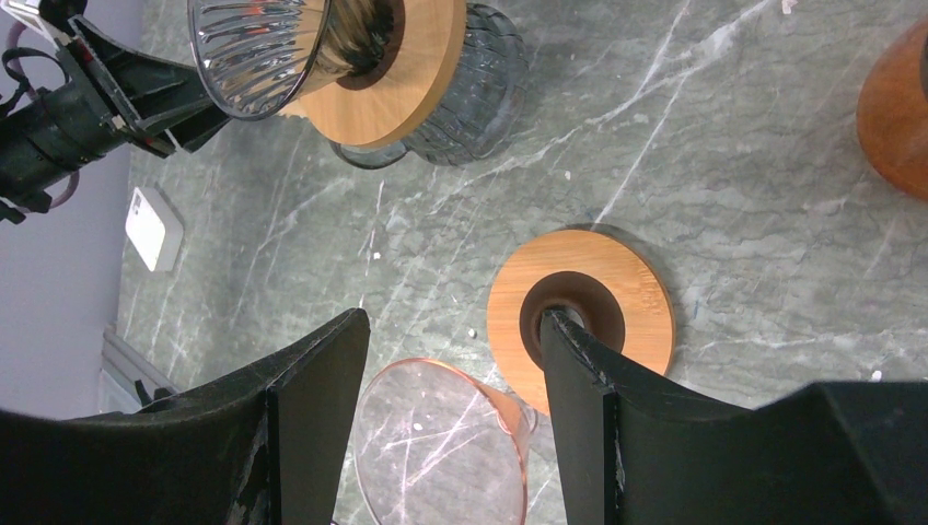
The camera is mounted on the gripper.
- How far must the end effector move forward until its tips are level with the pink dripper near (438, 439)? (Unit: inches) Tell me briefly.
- Roughly 1.9 inches ahead of the tips.
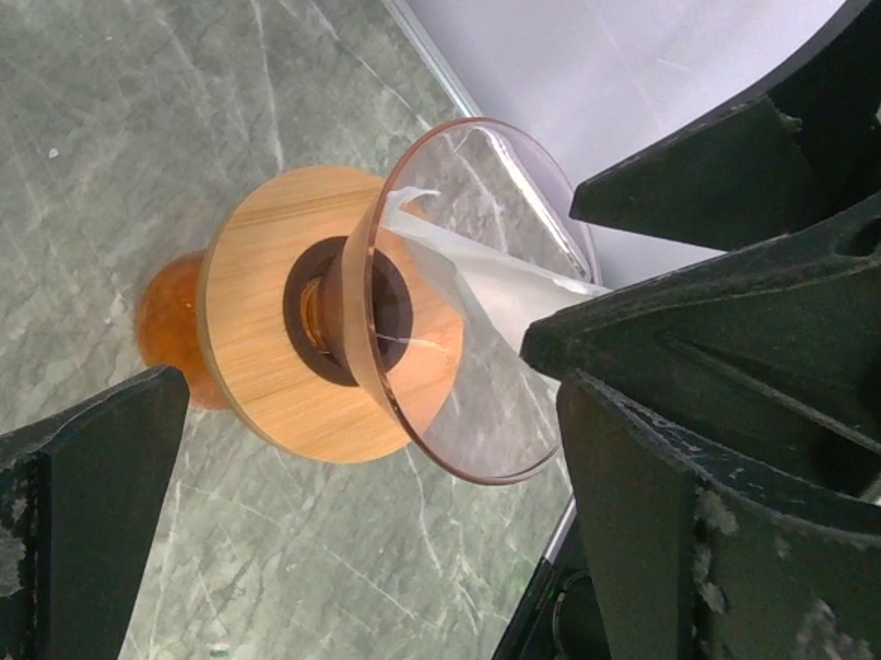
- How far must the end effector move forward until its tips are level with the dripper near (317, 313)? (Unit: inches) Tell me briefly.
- Roughly 3.0 inches ahead of the tips.
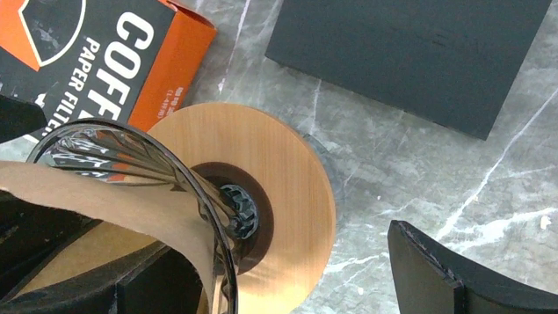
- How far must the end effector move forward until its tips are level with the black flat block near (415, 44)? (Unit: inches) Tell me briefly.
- Roughly 5.5 inches ahead of the tips.
